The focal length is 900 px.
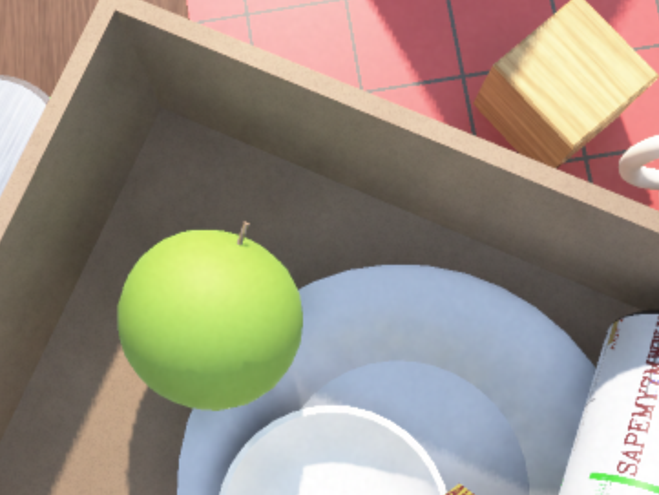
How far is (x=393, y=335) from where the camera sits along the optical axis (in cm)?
45.2

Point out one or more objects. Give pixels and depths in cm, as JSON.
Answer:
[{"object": "block", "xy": [563, 84], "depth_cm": 43.1}, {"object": "can", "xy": [656, 470], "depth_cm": 36.1}]

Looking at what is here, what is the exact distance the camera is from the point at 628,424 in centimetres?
37.5

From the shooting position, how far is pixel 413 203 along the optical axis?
0.455 meters

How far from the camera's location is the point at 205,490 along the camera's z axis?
0.428 metres

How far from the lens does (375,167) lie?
0.424 m

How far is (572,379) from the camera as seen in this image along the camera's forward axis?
0.442 metres

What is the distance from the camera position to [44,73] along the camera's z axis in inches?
19.18

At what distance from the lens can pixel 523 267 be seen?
0.469 metres
